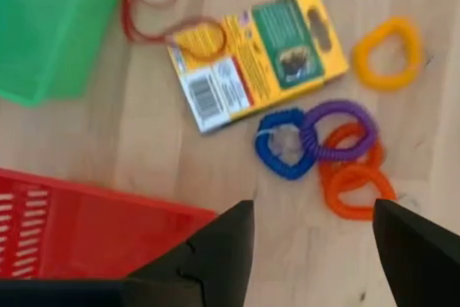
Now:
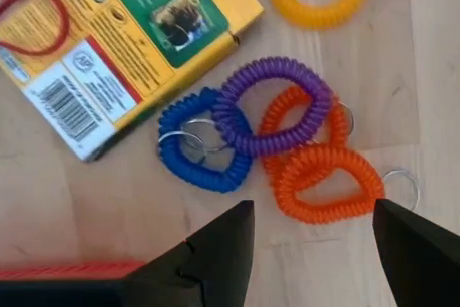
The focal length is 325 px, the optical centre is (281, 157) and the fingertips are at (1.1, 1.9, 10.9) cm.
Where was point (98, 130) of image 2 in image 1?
[218, 116]
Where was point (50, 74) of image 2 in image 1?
[201, 72]
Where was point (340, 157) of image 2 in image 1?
[374, 175]
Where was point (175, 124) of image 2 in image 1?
[270, 126]
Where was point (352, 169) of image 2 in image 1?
[379, 186]
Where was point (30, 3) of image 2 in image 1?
[205, 26]
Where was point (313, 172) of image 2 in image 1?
[352, 182]
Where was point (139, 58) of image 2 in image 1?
[261, 78]
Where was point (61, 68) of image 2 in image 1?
[209, 70]
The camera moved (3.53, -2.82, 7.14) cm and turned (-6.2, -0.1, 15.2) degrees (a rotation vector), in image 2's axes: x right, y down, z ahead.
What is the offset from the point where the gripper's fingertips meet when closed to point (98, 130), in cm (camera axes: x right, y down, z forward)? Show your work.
Same point in image 1: (218, 116)
Lens distortion: small
With the camera's turn undone = (218, 116) rotated by (6.2, 0.1, -15.2) degrees = (204, 98)
Shift in x = 204 - 98 = 106 px
Pixels from centre = 204 - 281 = -77 px
Depth = (focal length * move right - pixels from centre * move ahead) / shift = (325 * 3.53 - (-77) * 7.14) / 106 = (1147.25 - (-549.78)) / 106 = 1697.03 / 106 = 16.0 cm
Right of the camera = (x - centre x) * depth / focal length = (98 - 281) * 16.0 / 325 = -9.0 cm
Down from the camera = (y - centre y) * depth / focal length = (130 - 157) * 16.0 / 325 = -1.3 cm
From the fingertips = (right, down, depth) - fingertips = (-9.0, -1.3, 16.0) - (1.1, 1.9, 10.9) = (-10.1, -3.2, 5.1) cm
Would closing now pinch that exact spot? no
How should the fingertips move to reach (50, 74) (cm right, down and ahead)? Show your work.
Same point in image 1: (201, 72)
Lens distortion: small
With the camera's turn undone = (201, 72) rotated by (6.2, 0.1, -15.2) degrees = (174, 59)
Shift in x = 174 - 50 = 124 px
Pixels from centre = 174 - 281 = -107 px
Depth = (focal length * move right - pixels from centre * move ahead) / shift = (325 * 3.53 - (-107) * 7.14) / 124 = (1147.25 - (-763.98)) / 124 = 1911.23 / 124 = 15.4 cm
Right of the camera ≈ -11.1 cm
Down from the camera ≈ -4.0 cm
From the fingertips = (right, down, depth) - fingertips = (-11.1, -4.0, 15.4) - (1.1, 1.9, 10.9) = (-12.2, -5.9, 4.5) cm
Would closing now pinch that exact spot? no
